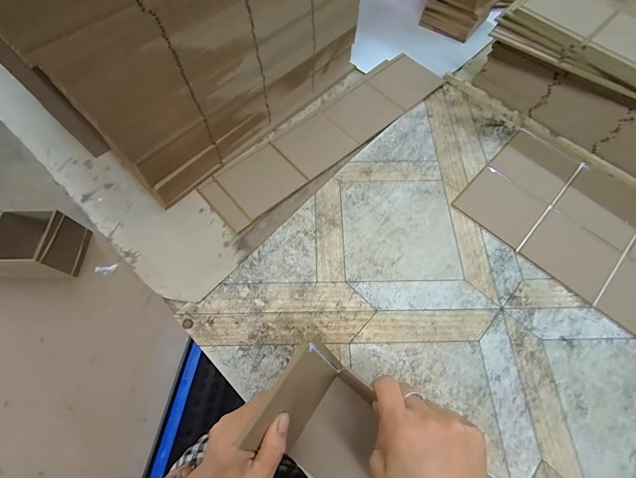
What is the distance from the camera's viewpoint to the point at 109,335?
1.988ft

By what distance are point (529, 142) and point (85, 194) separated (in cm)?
72.4

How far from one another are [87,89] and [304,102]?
13.47 inches

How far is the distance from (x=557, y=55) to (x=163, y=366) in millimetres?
851

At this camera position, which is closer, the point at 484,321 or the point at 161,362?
the point at 484,321

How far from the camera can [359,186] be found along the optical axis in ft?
1.538

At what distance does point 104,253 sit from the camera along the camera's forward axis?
2.466 feet

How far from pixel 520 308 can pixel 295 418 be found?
31.1cm

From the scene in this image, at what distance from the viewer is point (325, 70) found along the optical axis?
0.551 meters

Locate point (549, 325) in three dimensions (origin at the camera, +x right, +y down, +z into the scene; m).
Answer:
(0.291, 0.109, 0.380)

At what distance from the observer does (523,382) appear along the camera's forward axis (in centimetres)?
35.4

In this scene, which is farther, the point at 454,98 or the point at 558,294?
the point at 454,98

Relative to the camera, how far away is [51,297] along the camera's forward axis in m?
0.655

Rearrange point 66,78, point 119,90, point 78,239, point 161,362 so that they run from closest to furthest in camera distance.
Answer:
point 66,78 < point 119,90 < point 161,362 < point 78,239

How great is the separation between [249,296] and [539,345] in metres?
0.367

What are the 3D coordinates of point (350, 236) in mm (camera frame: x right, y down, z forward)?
(47, -4, 434)

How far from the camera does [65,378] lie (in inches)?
23.10

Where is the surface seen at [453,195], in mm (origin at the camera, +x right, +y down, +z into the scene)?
(205, -65, 459)

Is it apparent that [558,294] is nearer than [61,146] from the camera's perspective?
Yes

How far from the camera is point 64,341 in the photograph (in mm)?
612

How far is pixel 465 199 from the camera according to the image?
456mm

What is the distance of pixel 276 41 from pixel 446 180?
1.059 ft

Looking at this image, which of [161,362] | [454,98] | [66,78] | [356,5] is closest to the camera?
[66,78]
